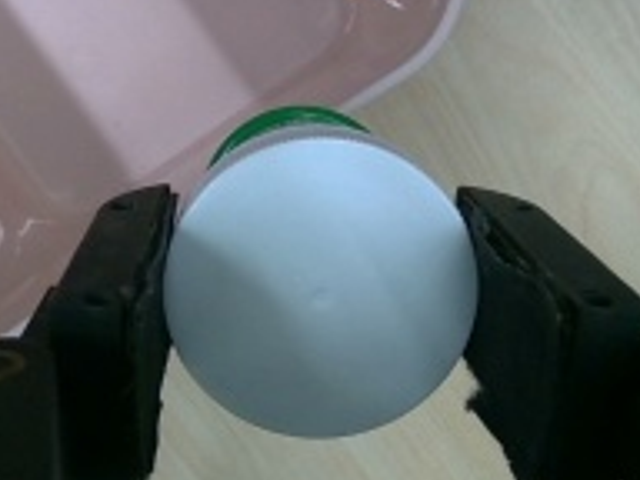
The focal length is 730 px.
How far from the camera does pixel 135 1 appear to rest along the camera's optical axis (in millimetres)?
261

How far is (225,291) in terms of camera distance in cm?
8.6

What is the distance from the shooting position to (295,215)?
85 millimetres

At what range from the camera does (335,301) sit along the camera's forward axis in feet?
0.286

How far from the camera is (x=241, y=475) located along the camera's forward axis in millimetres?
316

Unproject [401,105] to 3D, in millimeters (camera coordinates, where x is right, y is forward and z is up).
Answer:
(31, 284, 53)

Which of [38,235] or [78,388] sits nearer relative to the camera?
[78,388]

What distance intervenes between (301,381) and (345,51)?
20.7cm

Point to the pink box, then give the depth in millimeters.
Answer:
(45,11), 259 millimeters

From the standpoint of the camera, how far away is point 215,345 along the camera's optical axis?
0.088 metres

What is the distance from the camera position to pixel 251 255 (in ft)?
0.280

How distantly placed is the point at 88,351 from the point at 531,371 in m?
0.046

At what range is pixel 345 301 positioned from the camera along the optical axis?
0.286 ft

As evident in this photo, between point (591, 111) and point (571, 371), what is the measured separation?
0.798 feet

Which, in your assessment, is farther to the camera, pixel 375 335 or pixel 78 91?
pixel 78 91

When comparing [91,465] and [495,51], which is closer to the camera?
[91,465]

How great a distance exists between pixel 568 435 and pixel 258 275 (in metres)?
0.037

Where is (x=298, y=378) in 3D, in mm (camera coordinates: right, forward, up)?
(-3, 89, -17)
